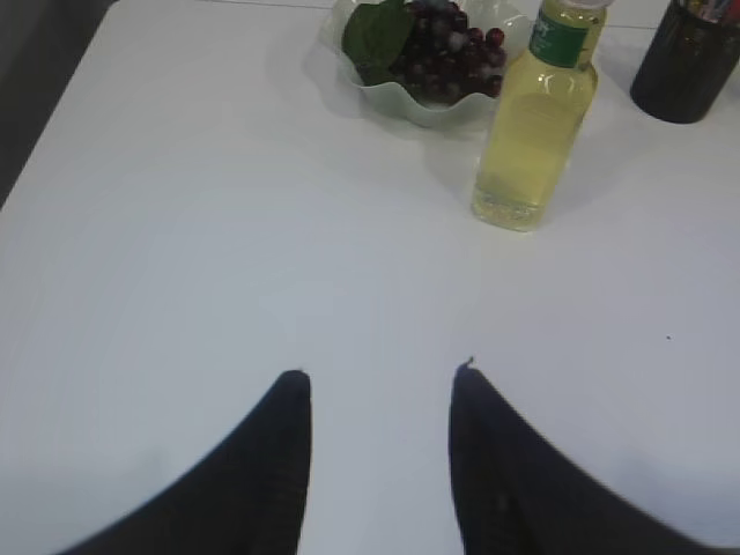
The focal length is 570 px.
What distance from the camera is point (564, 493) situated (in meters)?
0.074

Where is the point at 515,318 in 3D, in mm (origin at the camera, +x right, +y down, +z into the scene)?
(107, 44, 421)

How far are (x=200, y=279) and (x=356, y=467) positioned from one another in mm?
181

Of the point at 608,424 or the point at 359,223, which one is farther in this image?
the point at 359,223

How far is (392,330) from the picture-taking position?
1.338 feet

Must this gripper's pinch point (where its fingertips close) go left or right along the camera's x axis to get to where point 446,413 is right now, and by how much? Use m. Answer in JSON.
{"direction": "right", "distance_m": 0.047}

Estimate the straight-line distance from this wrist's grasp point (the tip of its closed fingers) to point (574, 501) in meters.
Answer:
0.054

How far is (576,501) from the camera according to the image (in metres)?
0.072

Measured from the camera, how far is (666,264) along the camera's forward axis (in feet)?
1.519

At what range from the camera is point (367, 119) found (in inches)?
21.75

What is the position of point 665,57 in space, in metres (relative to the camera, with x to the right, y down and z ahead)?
(0.284, -0.195, 0.554)

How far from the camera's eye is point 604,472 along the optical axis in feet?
1.165

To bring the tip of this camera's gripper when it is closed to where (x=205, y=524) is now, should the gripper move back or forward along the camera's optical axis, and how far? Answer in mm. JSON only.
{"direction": "back", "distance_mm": 54}

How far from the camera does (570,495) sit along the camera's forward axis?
0.074 metres

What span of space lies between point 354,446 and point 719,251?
34.5 cm

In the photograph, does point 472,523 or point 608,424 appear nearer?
point 472,523

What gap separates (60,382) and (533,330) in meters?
0.323

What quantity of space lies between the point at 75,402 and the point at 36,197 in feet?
0.645

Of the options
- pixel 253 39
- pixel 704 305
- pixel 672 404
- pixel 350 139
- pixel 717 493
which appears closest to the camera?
pixel 717 493

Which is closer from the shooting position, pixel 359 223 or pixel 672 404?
pixel 672 404

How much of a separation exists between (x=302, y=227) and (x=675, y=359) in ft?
0.968

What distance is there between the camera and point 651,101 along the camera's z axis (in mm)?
583

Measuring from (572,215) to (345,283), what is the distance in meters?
0.210

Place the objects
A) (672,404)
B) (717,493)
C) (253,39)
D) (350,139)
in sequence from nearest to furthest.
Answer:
(717,493) < (672,404) < (350,139) < (253,39)

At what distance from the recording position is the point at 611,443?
367mm

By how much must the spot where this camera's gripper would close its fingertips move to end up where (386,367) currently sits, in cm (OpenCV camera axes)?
(0.9, 4.2, 26.9)

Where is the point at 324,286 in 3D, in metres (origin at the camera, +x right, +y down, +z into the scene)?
(-0.035, 0.020, 0.428)
